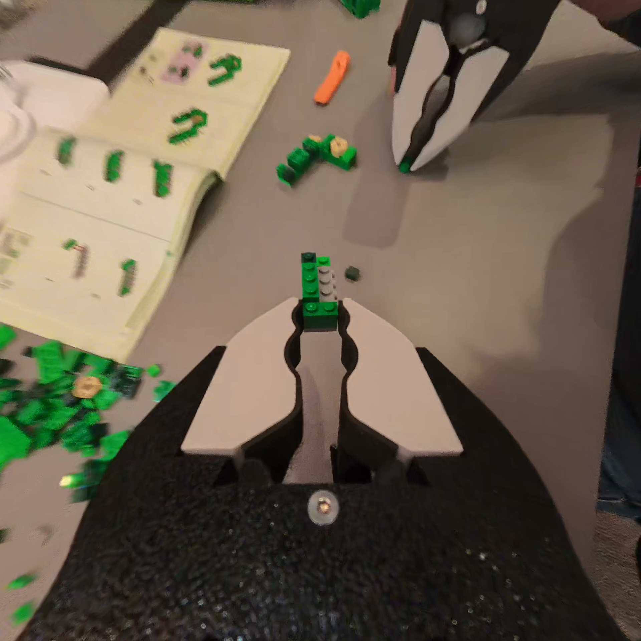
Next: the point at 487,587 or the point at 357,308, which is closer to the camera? the point at 487,587
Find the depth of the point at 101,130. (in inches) 11 in
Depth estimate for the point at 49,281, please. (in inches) 9 in
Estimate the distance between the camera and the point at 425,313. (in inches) 9 in
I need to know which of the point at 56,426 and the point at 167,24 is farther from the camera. the point at 167,24
